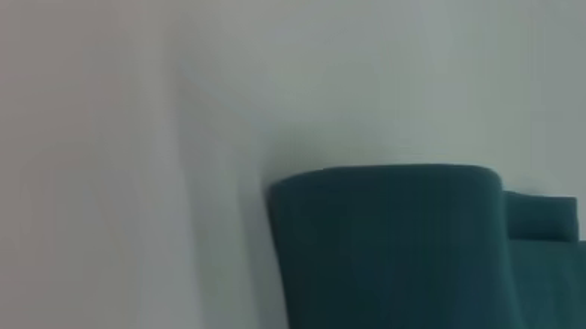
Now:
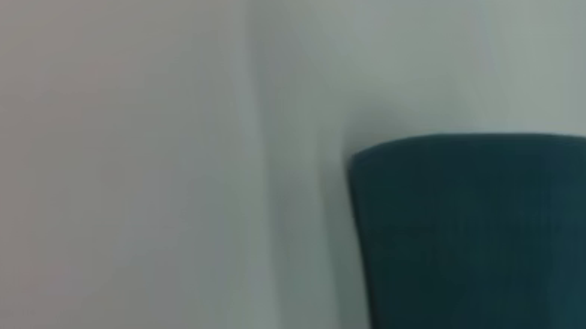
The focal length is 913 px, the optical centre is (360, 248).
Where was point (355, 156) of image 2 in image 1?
[272, 186]
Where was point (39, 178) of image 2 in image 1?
out of view
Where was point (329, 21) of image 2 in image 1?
[246, 60]
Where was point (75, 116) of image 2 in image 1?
[10, 168]
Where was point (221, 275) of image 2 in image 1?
[148, 301]
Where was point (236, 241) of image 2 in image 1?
[161, 269]
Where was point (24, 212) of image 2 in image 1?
out of view
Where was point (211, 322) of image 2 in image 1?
out of view
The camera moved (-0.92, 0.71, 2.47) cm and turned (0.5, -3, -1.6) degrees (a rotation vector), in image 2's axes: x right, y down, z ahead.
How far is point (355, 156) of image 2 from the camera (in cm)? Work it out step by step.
Same point in image 1: (272, 186)
Lens distortion: small
Corrected for the turn = (272, 186) rotated by (-0.5, 3, 1.6) degrees = (322, 192)
Shift in y = 192 - 156 = 36 px
Pixels from centre = 192 - 248 = -56 px
Depth = (focal length · move down - pixels from centre · move ahead) / shift = (913 · 0.71 - (-56) · 2.47) / 36 = (648.23 - (-138.32)) / 36 = 786.55 / 36 = 21.8 cm
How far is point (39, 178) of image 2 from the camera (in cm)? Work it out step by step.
Same point in image 1: out of view, so can't triangulate
Estimated depth ≈ 15.2 cm
